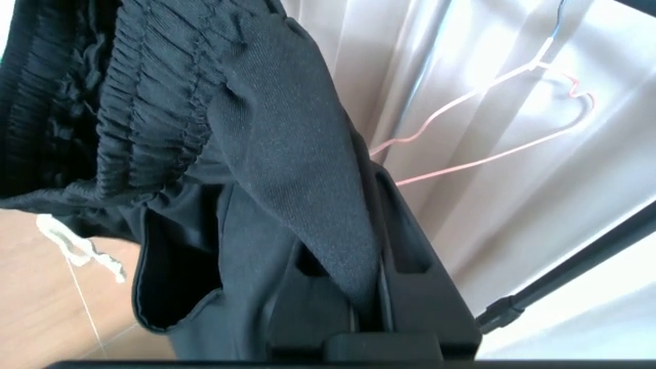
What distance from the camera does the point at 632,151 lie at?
0.479 meters

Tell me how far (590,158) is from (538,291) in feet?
0.881

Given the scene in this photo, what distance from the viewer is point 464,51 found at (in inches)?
22.55

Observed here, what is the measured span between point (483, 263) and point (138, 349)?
3.411 ft

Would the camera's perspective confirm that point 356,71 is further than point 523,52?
Yes

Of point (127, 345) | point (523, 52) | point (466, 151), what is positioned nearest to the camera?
point (523, 52)

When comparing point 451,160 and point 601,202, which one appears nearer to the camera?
point 601,202

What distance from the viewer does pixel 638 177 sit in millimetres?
488

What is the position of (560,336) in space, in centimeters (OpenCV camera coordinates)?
(48.0, 31.3, 68.0)

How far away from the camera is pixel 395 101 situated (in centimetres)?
73.0

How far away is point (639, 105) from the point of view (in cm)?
45.1

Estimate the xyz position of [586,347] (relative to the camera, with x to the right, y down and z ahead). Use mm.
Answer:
(502, 315, 637)

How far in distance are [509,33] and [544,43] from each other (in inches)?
2.05

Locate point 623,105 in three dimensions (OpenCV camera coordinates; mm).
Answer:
(415, -111, 462)

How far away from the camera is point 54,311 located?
1.050 metres

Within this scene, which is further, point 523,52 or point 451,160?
point 451,160

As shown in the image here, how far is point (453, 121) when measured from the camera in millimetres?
662

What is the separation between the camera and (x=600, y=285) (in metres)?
0.570

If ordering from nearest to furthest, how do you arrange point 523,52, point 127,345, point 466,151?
point 523,52
point 466,151
point 127,345

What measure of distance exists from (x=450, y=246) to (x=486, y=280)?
0.111 metres

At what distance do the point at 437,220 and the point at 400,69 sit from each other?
0.389m

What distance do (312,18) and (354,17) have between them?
12.5 cm

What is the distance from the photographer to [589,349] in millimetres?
637
